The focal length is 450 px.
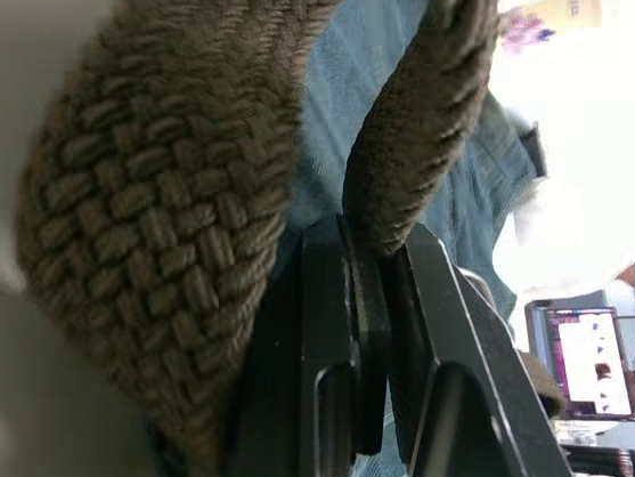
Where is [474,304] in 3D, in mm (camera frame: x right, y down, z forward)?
(22, 9, 64)

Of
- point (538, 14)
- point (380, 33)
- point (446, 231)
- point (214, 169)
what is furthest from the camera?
point (538, 14)

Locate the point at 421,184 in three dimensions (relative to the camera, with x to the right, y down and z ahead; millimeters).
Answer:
(14, -8, 63)

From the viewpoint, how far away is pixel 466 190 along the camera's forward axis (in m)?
0.300

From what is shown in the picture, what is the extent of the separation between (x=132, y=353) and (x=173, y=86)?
1.39 inches

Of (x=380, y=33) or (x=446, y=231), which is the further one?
(x=446, y=231)

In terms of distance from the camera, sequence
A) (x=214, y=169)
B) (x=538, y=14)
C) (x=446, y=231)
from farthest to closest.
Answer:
(x=538, y=14)
(x=446, y=231)
(x=214, y=169)

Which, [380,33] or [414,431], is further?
[380,33]

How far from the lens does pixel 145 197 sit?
0.057 meters

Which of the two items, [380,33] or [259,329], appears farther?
[380,33]

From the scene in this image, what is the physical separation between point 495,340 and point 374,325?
1.6cm

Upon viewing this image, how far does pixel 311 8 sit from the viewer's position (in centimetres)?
6.7

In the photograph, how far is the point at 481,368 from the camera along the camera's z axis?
0.190 feet

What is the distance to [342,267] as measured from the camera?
67mm

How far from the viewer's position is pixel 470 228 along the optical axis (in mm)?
295

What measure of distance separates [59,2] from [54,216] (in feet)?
0.138

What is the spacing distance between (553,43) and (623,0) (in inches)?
3.88

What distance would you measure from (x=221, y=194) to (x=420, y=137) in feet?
0.090

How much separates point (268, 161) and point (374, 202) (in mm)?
18

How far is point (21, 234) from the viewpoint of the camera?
60 millimetres

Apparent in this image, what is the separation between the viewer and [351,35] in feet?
0.563

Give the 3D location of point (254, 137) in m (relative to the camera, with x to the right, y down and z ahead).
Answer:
(-0.008, -0.014, 0.061)

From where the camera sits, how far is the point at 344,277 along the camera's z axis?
2.59 inches
